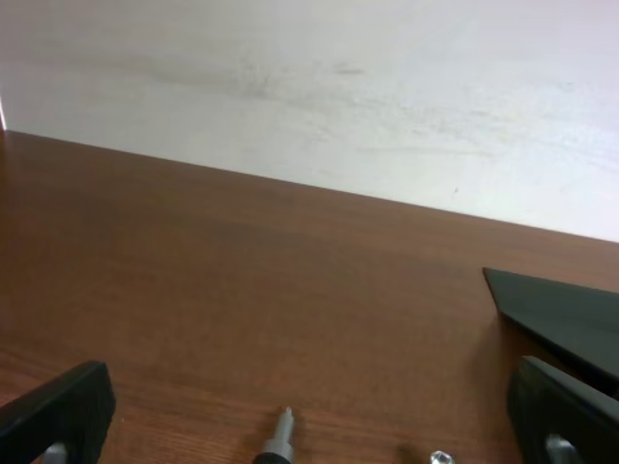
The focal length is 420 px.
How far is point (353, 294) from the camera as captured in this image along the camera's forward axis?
416 millimetres

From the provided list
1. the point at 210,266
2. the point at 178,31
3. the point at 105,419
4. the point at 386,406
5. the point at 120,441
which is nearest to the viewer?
the point at 105,419

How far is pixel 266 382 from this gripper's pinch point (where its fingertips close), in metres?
0.228

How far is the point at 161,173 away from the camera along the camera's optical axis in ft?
1.968

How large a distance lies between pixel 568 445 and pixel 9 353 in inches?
13.51

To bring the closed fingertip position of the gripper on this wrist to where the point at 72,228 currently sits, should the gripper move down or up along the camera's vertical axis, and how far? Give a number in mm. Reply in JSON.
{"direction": "up", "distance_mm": 37}

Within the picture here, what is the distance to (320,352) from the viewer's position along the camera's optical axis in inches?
13.47

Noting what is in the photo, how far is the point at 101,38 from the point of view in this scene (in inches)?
22.41

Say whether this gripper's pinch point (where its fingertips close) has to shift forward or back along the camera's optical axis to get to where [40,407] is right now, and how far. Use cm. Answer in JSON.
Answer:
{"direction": "back", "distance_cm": 2.3}

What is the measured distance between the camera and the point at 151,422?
0.266m

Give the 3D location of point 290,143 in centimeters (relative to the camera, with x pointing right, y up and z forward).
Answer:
(-2.7, 12.8, 60.7)

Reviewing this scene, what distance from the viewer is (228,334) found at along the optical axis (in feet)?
1.130

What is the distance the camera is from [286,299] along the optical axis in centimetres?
39.4

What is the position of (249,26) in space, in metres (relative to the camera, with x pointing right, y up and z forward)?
(-0.077, 0.266, 0.541)

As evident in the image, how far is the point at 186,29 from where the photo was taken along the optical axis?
0.551 m

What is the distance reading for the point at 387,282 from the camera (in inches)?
17.41

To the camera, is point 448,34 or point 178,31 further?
point 178,31

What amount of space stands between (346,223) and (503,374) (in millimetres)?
265

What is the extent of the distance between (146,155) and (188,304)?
35.9 cm

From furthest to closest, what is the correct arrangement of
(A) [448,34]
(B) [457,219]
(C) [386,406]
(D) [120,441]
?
(B) [457,219] → (A) [448,34] → (C) [386,406] → (D) [120,441]

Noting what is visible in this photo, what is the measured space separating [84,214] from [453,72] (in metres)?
0.481

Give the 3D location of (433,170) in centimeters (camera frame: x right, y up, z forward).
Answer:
(17.9, 8.8, 60.1)

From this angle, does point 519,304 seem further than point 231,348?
Yes

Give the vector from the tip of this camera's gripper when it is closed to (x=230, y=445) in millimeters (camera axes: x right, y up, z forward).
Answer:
(-49, -100, 166)

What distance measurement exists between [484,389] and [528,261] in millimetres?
261

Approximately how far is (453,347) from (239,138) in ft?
1.346

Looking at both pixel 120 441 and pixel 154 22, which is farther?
pixel 154 22
